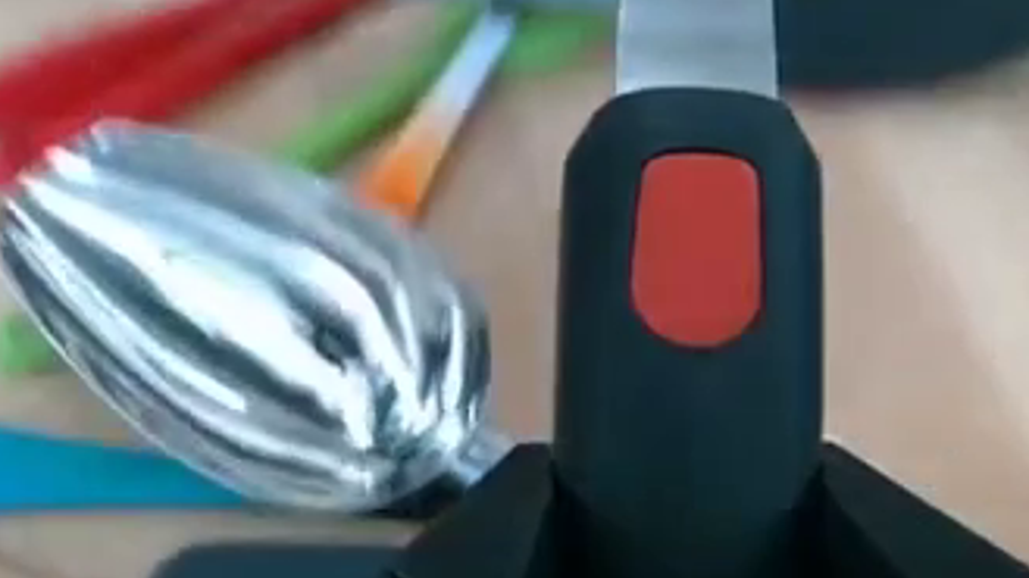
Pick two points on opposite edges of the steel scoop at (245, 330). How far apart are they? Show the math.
Actual span ≈ 7.0 cm
Endpoints: (169, 451), (338, 184)
Span in pixels = √((338 - 169)² + (451 - 184)²) = 316 px
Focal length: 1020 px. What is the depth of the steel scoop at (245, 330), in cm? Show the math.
Depth = focal length × actual span / span in pixels = 1020 × 7.0 / 316 = 22.6 cm
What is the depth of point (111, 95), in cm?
27.3
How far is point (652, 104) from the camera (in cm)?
10.6
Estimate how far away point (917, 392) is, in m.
0.261
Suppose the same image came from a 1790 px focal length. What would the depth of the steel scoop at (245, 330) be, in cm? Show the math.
Depth = focal length × actual span / span in pixels = 1790 × 7.0 / 316 = 39.7 cm
